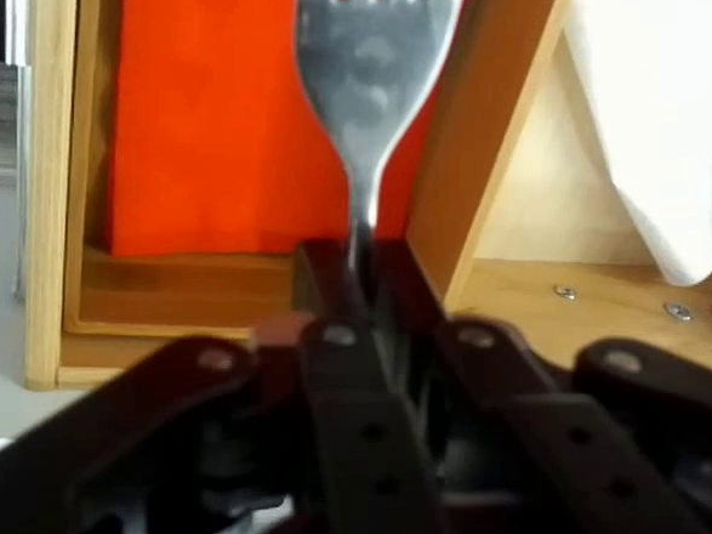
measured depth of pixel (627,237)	17.9 in
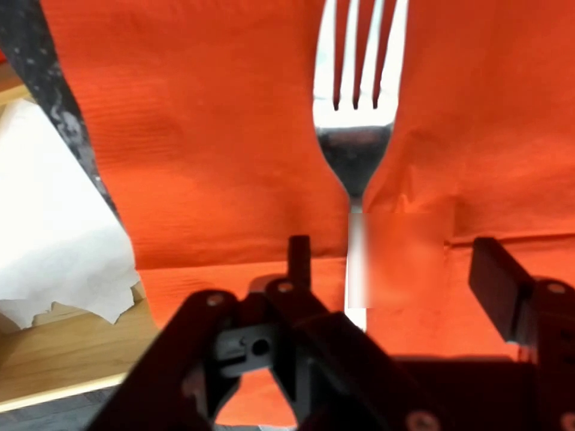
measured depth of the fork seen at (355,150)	5.8 in
